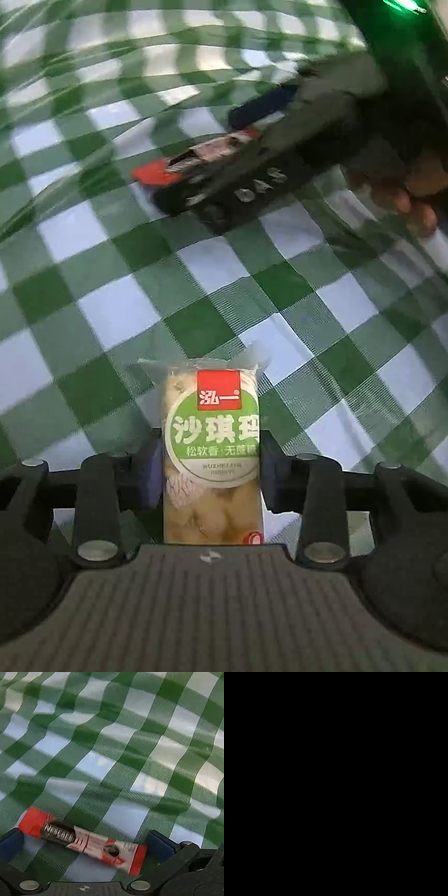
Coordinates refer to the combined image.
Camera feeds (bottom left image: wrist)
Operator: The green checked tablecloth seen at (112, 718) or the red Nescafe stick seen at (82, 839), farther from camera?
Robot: the green checked tablecloth
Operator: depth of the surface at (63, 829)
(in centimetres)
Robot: Depth: 14.7 cm.
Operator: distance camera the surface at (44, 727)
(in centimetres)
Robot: 22.4 cm, roughly.
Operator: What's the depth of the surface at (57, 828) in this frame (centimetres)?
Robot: Somewhere near 14.7 cm.
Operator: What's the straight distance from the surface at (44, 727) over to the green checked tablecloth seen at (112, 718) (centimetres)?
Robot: About 8.7 cm.
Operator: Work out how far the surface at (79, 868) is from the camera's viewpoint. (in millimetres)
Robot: It's about 133 mm away.
